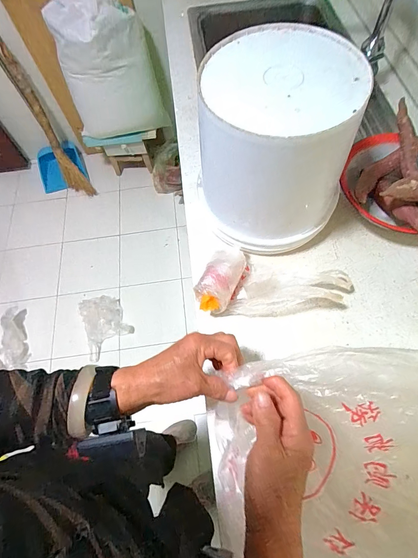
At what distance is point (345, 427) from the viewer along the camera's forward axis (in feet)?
1.354

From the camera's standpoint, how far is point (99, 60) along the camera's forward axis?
1.182m

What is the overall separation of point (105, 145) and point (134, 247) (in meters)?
0.539

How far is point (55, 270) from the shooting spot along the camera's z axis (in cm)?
171.2

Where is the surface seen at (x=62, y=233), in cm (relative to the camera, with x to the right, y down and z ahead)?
(-79.4, -24.6, 168.0)

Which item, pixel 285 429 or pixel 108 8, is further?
pixel 108 8

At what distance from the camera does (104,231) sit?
5.577ft

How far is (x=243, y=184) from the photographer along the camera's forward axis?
1.548ft

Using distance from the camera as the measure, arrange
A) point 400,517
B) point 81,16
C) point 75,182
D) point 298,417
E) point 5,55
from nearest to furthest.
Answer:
point 298,417 < point 400,517 < point 81,16 < point 5,55 < point 75,182

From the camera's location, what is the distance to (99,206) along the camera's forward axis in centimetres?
175.3

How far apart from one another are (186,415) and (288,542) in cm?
105.5

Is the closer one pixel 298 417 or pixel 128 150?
pixel 298 417

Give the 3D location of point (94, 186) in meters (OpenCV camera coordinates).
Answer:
(-0.643, -0.523, 1.742)

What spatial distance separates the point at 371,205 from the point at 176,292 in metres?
1.070

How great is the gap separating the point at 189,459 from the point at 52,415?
1.006 m

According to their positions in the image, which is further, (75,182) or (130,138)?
(75,182)

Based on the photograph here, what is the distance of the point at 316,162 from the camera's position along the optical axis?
0.410 metres

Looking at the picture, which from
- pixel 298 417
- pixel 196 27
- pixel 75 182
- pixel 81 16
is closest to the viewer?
pixel 298 417

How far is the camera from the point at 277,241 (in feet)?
1.817

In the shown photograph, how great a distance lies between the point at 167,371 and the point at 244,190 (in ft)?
0.973

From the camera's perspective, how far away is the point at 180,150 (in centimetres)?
73.1

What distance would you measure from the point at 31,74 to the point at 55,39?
285 mm

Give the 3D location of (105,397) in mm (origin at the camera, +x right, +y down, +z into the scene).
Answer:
(-110, 126, 335)
